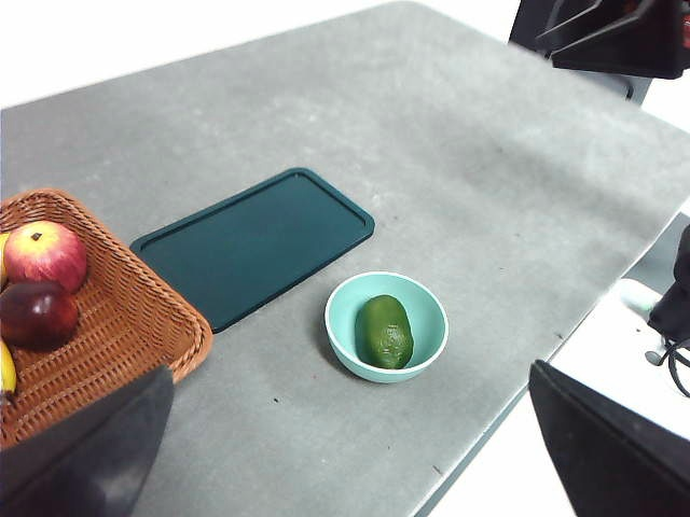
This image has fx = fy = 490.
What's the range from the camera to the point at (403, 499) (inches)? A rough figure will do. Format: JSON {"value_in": 16}
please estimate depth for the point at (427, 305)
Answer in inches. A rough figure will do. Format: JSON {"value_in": 20}
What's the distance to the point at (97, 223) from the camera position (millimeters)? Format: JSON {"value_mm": 509}
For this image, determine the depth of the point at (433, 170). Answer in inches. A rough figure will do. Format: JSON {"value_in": 29}
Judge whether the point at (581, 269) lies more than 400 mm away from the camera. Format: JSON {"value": true}
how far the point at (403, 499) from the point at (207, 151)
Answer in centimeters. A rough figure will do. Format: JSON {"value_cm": 54}
